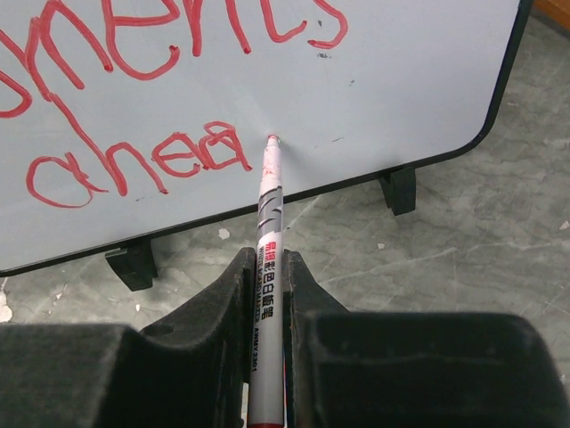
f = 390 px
[INFO] the point at x=230, y=358 camera depth (cm): 8.5
[INFO] depth at the point at x=20, y=311 (cm): 23.6
[INFO] the point at x=403, y=263 depth (from camera) (cm): 23.8
[INFO] the point at x=22, y=314 depth value (cm): 23.6
[INFO] farther object (the point at x=491, y=248 | the point at x=451, y=108): point at x=491, y=248
[INFO] distance from camera to the point at x=166, y=32 (cm): 13.8
